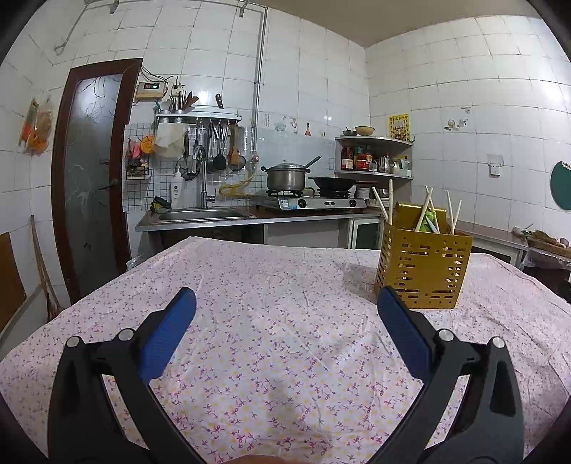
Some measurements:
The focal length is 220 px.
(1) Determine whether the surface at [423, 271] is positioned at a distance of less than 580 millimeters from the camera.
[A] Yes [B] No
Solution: A
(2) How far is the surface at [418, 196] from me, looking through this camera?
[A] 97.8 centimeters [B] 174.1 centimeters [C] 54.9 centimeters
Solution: B
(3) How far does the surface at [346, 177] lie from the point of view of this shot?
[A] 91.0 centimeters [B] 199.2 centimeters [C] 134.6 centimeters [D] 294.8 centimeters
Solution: B
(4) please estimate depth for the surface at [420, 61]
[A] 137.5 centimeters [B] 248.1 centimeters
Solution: A
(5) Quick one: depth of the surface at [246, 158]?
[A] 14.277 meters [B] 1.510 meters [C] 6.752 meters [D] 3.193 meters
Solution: B
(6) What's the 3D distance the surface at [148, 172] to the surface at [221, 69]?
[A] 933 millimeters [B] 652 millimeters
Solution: A
